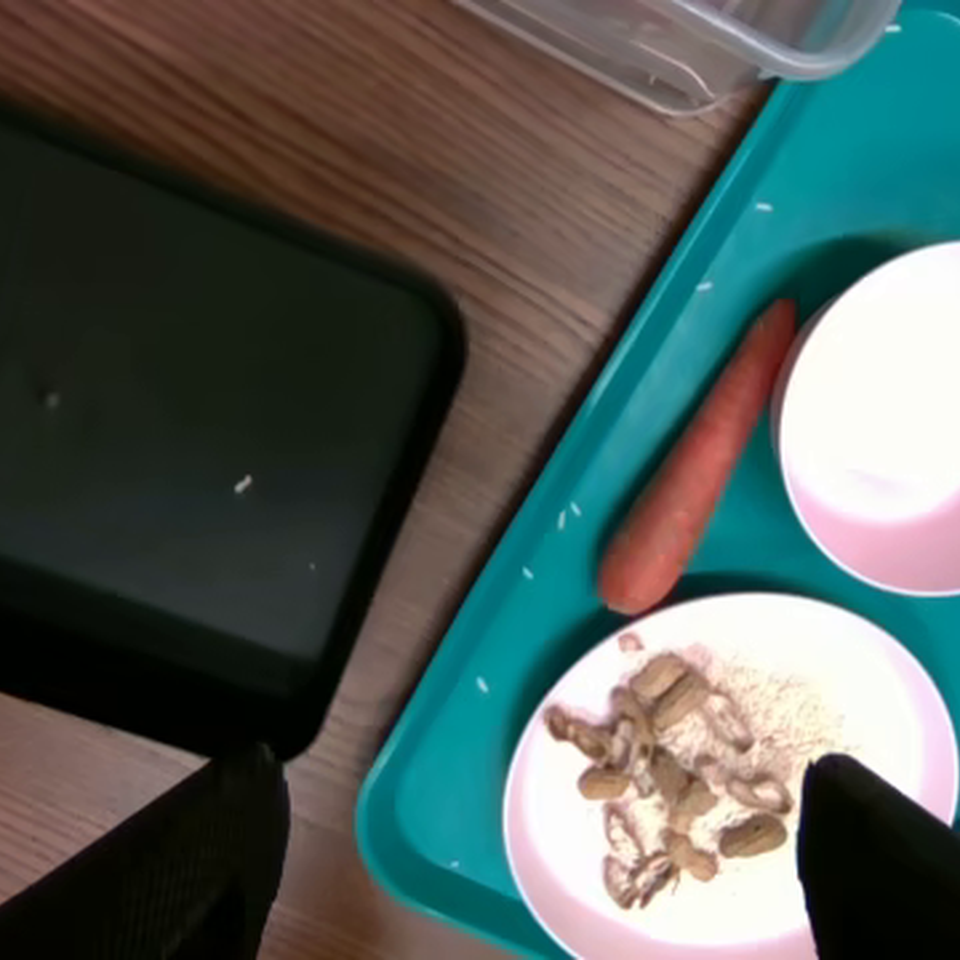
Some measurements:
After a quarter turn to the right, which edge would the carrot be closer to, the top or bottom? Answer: bottom
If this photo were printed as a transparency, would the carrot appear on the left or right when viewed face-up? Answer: right
